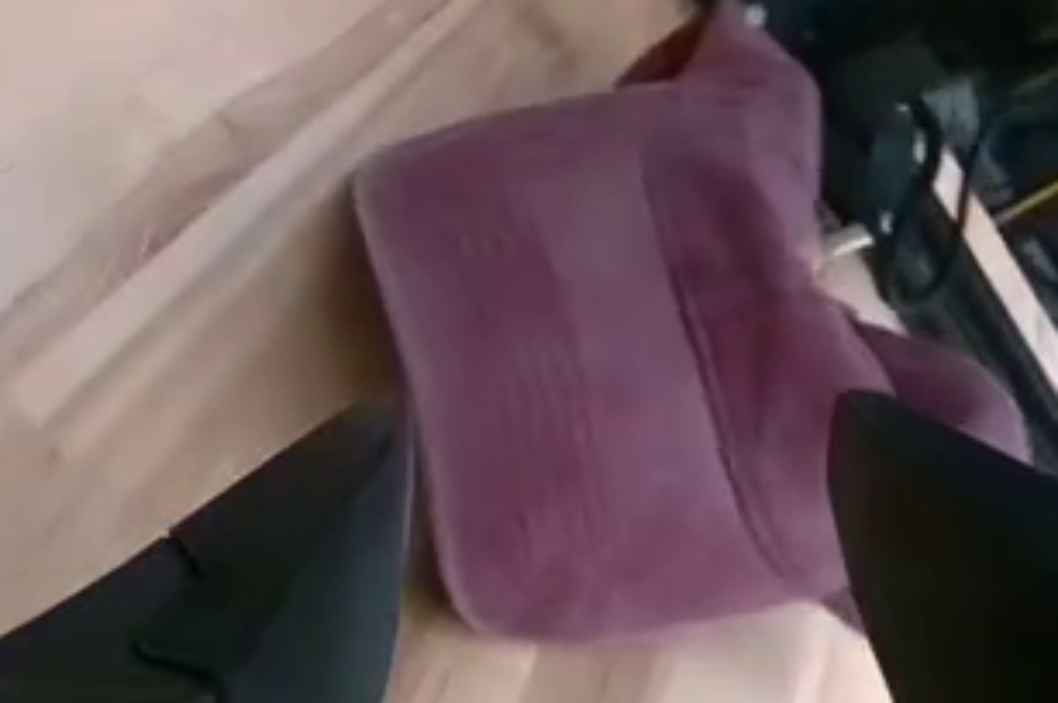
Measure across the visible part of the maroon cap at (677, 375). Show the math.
Actual size: about 13.4 cm
Endpoints: (562, 104), (774, 602)
Size in pixels = sqrt((774 - 562)^2 + (602 - 104)^2) = 541 px
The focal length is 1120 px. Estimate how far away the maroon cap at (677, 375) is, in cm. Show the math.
Depth = focal length * actual size / size in pixels = 1120 * 13.4 / 541 = 27.7 cm
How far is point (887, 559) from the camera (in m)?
0.093
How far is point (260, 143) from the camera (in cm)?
27.5
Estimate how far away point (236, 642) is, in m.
0.061
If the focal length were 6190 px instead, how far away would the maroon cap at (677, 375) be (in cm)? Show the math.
Depth = focal length * actual size / size in pixels = 6190 * 13.4 / 541 = 153.3 cm
